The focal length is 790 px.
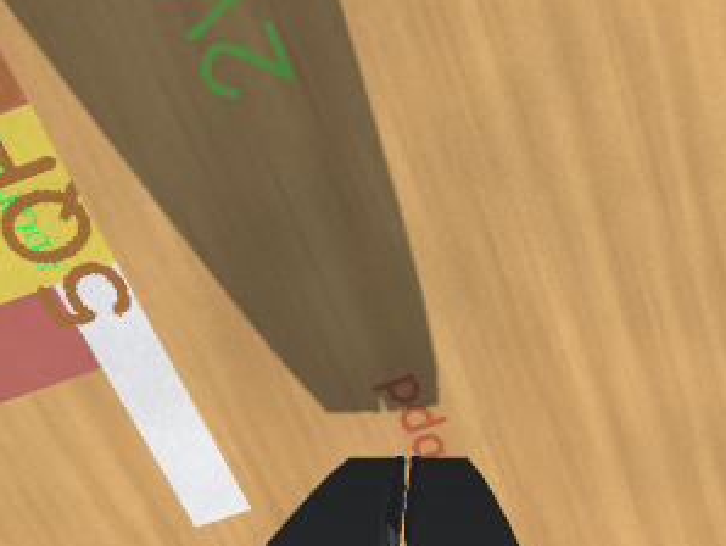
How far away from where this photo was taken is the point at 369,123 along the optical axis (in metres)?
0.117

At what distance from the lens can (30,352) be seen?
0.440ft

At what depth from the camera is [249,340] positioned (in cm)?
13.0

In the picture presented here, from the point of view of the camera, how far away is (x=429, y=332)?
127mm

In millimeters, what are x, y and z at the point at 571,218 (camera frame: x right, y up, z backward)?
(32, 8, -119)

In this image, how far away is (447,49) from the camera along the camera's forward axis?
113mm

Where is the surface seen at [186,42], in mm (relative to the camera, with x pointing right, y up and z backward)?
(-24, 32, -117)

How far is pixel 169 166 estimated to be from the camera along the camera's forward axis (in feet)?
0.402

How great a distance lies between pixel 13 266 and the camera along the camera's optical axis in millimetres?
130

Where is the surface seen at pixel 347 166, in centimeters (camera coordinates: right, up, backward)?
(-0.2, 1.5, -12.0)

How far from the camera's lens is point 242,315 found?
0.423 feet

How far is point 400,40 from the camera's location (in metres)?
0.113
